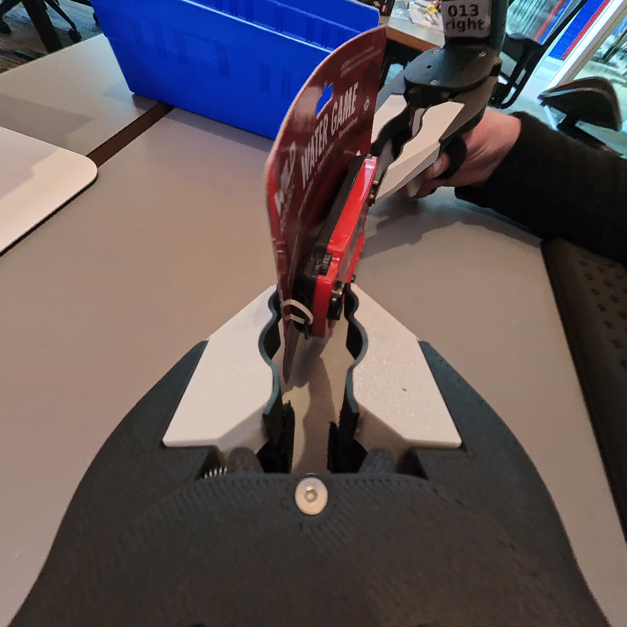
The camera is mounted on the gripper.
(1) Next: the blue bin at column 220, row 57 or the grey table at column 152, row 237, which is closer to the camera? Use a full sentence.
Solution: For the blue bin at column 220, row 57 versus the grey table at column 152, row 237, closer to the camera is the grey table.
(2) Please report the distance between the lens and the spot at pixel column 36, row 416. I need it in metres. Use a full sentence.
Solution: The spot at pixel column 36, row 416 appears at a camera distance of 0.155 m.
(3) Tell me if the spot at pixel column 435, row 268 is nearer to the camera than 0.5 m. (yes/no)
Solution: Yes
